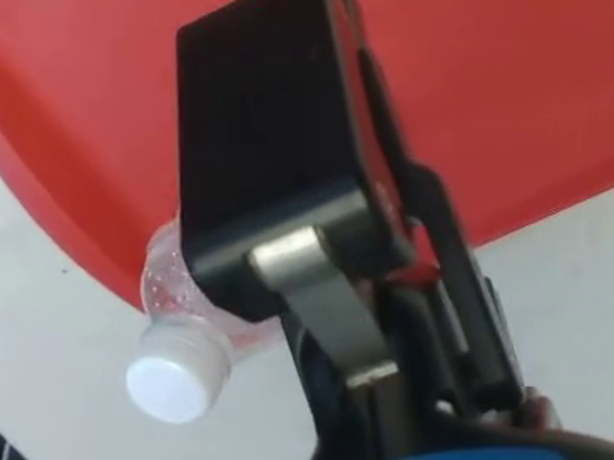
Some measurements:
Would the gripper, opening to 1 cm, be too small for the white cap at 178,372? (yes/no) yes
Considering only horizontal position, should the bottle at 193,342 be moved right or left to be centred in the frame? right
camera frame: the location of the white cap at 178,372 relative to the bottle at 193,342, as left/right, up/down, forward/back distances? 0.5 cm to the left, 1.0 cm down, 0.5 cm back
